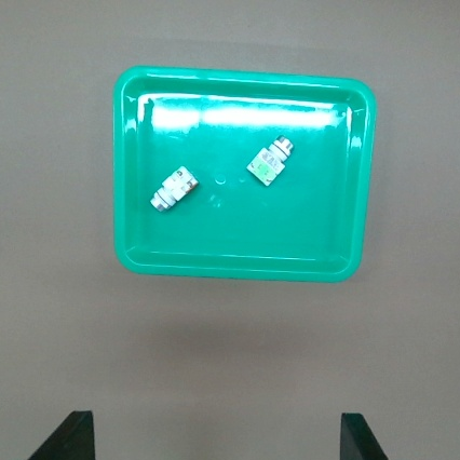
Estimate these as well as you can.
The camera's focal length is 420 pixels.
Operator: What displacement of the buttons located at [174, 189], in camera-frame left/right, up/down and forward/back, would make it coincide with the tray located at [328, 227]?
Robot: right 20.9 centimeters, down 4.5 centimeters, forward 4.5 centimeters
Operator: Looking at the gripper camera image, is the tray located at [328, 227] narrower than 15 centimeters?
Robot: no
